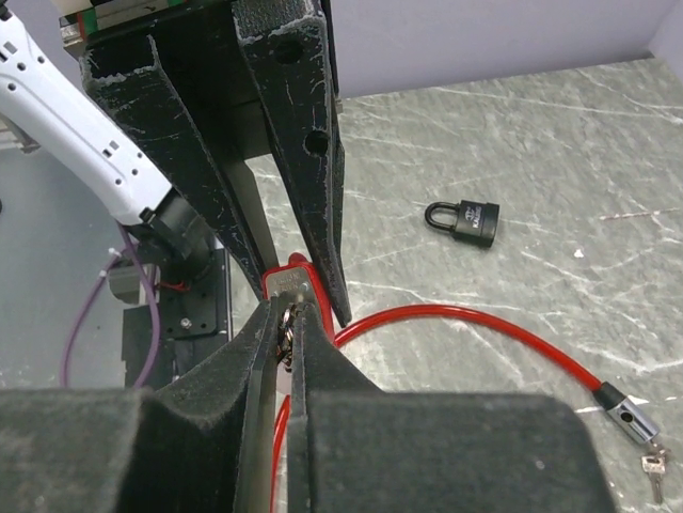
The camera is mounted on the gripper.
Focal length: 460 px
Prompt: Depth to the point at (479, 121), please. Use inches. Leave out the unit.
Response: 28

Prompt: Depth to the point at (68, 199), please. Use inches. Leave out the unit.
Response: 25

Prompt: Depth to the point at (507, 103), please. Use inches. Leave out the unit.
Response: 29

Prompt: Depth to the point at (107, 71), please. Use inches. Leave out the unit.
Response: 4

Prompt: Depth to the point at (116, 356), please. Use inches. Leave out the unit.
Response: 20

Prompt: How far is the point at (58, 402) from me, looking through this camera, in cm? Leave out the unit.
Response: 3

